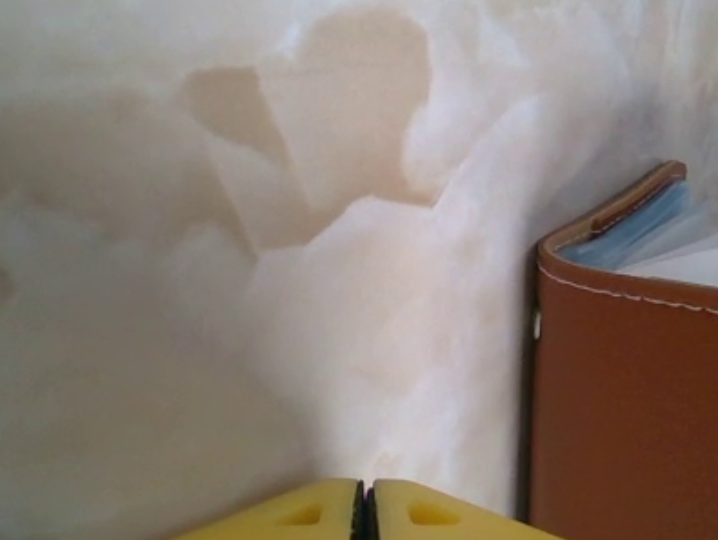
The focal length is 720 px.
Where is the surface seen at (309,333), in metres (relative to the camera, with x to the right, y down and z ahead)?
(-0.006, 0.008, 0.088)

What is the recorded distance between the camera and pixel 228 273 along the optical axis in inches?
2.98

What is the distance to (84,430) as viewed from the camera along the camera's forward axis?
0.217 ft

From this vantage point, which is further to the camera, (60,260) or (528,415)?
(528,415)

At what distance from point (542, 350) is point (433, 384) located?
3.0 centimetres

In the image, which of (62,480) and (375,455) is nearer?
(62,480)

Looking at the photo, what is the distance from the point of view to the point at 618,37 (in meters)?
0.144

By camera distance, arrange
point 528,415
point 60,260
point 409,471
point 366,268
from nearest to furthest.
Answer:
point 60,260, point 366,268, point 409,471, point 528,415

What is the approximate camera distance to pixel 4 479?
6.1 centimetres

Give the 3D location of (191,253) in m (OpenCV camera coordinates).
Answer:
(-0.017, -0.002, 0.071)

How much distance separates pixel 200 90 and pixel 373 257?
3.6 cm

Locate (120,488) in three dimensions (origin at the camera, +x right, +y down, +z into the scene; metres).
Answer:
(-0.023, 0.021, 0.071)

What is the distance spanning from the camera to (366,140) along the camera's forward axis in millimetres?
89

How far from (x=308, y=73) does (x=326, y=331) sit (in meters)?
0.032

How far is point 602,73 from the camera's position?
0.141 m

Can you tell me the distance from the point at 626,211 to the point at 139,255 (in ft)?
0.398

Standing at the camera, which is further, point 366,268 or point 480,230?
point 480,230

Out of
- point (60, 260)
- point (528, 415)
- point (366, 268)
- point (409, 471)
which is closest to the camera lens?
point (60, 260)

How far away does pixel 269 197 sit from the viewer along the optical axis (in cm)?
7.8

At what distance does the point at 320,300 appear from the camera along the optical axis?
0.290 ft

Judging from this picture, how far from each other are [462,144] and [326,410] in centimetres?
4.4

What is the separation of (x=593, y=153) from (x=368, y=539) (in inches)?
3.81

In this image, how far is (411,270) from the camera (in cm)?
10.3
